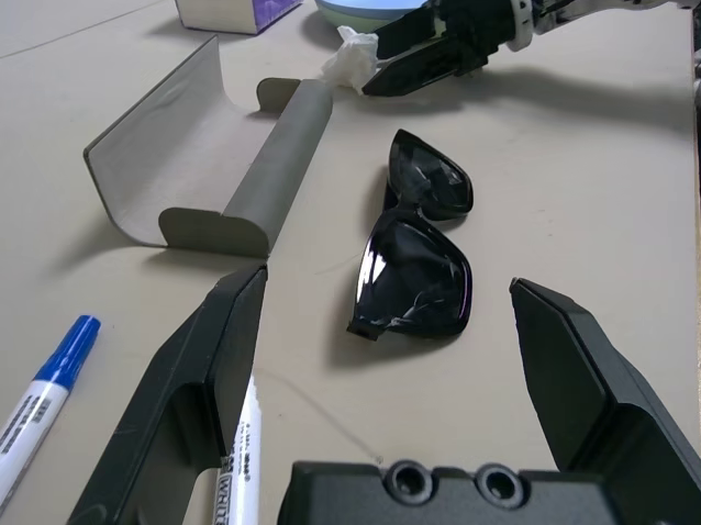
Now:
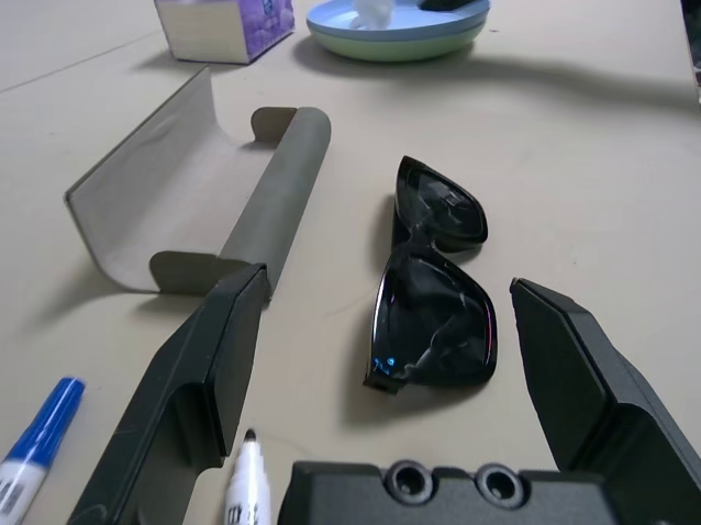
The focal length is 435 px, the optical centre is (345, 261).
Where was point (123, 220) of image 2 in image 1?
[135, 179]
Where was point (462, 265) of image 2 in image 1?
[445, 231]
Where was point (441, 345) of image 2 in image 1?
[421, 302]
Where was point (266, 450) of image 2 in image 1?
[259, 382]
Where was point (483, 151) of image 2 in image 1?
[477, 128]
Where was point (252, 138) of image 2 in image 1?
[257, 108]
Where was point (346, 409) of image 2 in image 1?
[332, 352]
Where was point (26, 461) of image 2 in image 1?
[52, 381]
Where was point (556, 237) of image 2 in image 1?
[536, 211]
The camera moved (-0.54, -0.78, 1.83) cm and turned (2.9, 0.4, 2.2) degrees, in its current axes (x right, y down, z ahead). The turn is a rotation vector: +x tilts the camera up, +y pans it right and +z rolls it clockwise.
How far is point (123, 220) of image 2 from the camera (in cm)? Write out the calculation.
In image 1: (135, 179)
Lens distortion: small
With the camera's turn undone = (135, 179) rotated by (-2.9, -0.4, -2.2) degrees = (130, 209)
Shift in y = 209 - 220 = -11 px
Pixels from centre = 209 - 261 = -52 px
Depth = (focal length * move down - pixels from centre * move ahead) / shift = (435 * (-0.78) - (-52) * 1.83) / (-11) = (-339.3 - (-95.16)) / (-11) = -244.14 / (-11) = 22.2 cm
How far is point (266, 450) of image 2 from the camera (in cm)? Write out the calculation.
In image 1: (259, 382)
Lens distortion: small
With the camera's turn undone = (259, 382) rotated by (-2.9, -0.4, -2.2) degrees = (260, 410)
Shift in y = 410 - 450 = -40 px
Pixels from centre = 410 - 261 = 149 px
Depth = (focal length * move down - pixels from centre * move ahead) / shift = (435 * (-0.78) - 149 * 1.83) / (-40) = (-339.3 - 272.67) / (-40) = -611.97 / (-40) = 15.3 cm
